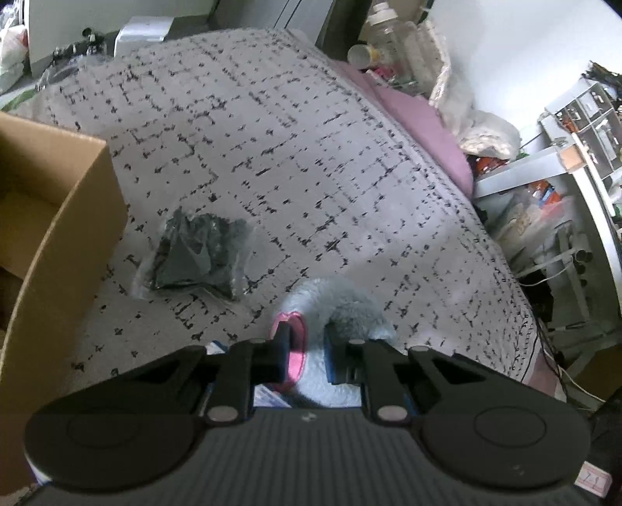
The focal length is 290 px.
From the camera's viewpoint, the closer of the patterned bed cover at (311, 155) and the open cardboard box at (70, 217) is the open cardboard box.
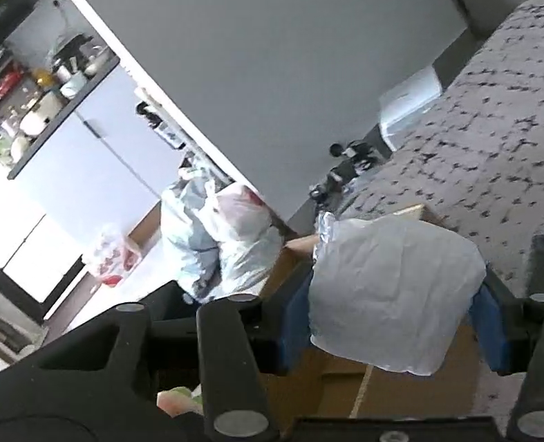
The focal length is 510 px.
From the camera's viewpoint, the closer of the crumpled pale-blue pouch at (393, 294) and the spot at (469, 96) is the crumpled pale-blue pouch at (393, 294).
